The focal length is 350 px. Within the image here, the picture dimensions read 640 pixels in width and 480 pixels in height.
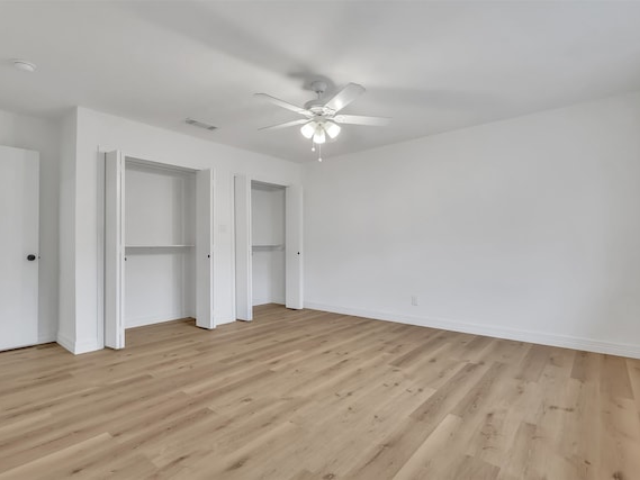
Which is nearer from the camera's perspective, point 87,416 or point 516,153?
point 87,416

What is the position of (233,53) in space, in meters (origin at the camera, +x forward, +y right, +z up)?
(2.63, -0.64, 1.39)

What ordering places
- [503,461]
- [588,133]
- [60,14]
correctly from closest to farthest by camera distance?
[503,461]
[60,14]
[588,133]

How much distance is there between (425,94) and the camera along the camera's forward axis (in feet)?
11.0

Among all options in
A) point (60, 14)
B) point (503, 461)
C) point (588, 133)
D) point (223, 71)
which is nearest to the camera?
point (503, 461)

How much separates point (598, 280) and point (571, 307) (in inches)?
14.4

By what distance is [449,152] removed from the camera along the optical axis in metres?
4.47

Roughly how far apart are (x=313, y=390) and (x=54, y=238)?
3448 millimetres

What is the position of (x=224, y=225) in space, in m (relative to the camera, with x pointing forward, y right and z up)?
(4.98, -1.34, 0.20)

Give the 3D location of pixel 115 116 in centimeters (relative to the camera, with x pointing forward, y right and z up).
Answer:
(388, -224, 136)

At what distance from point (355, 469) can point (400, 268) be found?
337 cm

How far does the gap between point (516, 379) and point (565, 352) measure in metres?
1.07

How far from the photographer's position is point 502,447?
192 centimetres

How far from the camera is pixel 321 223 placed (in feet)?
19.1

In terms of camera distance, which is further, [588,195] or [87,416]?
[588,195]

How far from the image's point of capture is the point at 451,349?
12.0 feet

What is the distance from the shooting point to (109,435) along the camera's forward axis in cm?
204

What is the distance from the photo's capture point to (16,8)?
6.98ft

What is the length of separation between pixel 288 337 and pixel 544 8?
144 inches

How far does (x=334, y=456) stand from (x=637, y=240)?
345 cm

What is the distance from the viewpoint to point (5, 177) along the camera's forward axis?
3610mm

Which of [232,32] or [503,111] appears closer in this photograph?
[232,32]

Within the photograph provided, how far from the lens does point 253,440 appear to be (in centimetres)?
199
